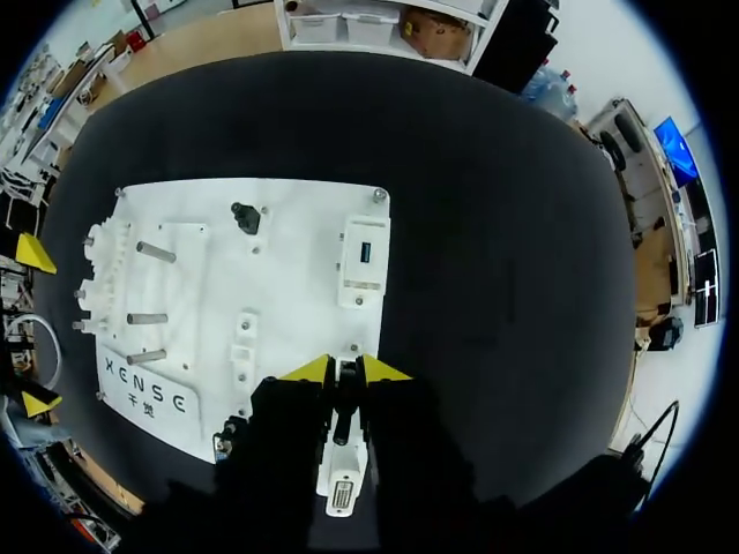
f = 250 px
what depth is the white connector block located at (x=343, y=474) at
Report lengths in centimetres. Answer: 9.4 cm
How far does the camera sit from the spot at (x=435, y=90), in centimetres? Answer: 21.1 cm
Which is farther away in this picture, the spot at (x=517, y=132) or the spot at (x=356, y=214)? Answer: the spot at (x=517, y=132)
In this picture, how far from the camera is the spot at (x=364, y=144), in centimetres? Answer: 19.3 cm
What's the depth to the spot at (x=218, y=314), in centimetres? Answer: 15.8 cm
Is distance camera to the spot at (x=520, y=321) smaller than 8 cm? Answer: no
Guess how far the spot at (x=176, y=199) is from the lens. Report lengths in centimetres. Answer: 17.0 cm
